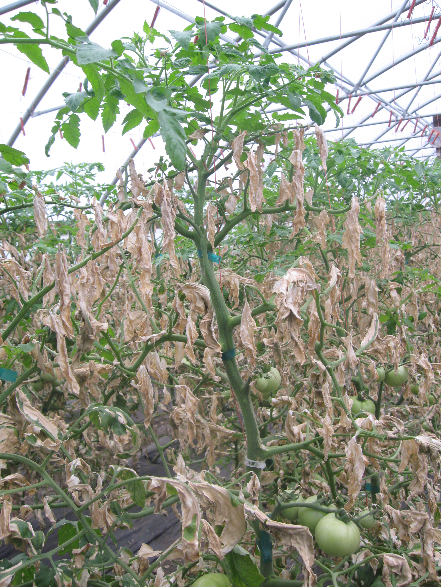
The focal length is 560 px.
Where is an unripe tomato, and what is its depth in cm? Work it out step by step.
Pixel: (337, 536)
Edges: (317, 525), (357, 547)
Apparent size = sqrt((357 - 317)**2 + (547 - 525)**2) = 46 px
Real size ~ 7.8 cm
Depth = focal length * real size / apparent size = 560 * 7.8 / 46 = 95.0 cm
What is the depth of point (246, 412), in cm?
101.3
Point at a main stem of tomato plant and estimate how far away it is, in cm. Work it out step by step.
Pixel: (226, 346)
Edges: (196, 164), (273, 571)
Apparent size = sqrt((273 - 196)**2 + (571 - 164)**2) = 414 px
Real size ~ 73.8 cm
Depth = focal length * real size / apparent size = 560 * 73.8 / 414 = 99.8 cm
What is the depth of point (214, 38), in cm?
97.4
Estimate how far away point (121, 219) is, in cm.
92.2
